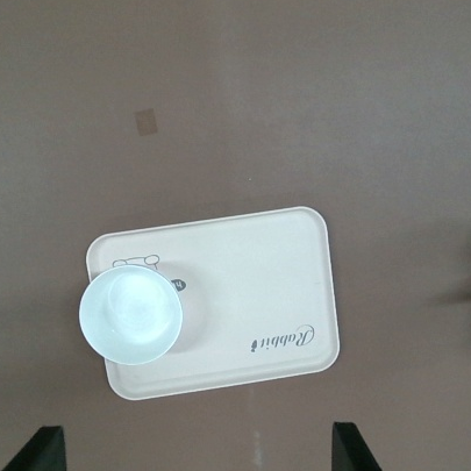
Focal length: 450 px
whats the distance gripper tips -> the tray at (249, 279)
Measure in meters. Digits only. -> 0.425
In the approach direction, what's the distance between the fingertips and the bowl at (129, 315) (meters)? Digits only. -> 0.402
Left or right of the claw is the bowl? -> left
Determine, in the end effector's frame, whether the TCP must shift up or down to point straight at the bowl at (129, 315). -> down
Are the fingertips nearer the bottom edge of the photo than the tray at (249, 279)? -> yes
